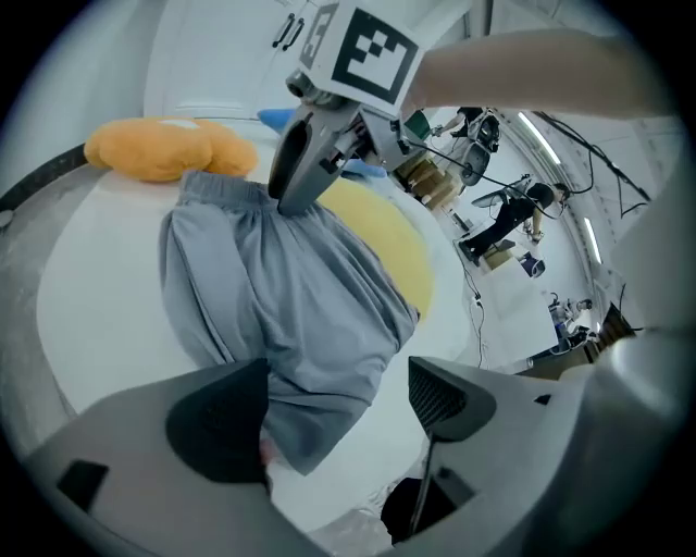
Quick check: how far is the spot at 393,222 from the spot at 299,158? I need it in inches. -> My estimate is 9.9 inches.
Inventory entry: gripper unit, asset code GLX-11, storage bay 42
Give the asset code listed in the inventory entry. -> GLX-11
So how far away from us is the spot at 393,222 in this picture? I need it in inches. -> Roughly 13.2 inches.
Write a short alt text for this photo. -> Grippers reach toward a piece of grey clothing laid on a pale rounded surface in a workspace.
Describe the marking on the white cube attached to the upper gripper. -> A black and white square fiducial pattern
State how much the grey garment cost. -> Can't tell from the photo
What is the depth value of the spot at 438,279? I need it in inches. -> Maybe 14.4 inches.
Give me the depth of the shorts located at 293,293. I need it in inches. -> 5.2 inches.
